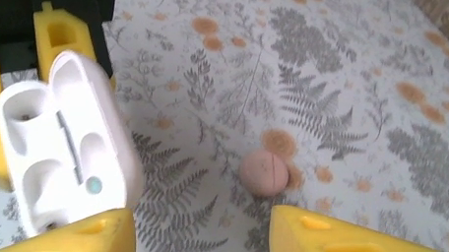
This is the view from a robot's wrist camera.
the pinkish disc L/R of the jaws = right
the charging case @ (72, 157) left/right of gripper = left
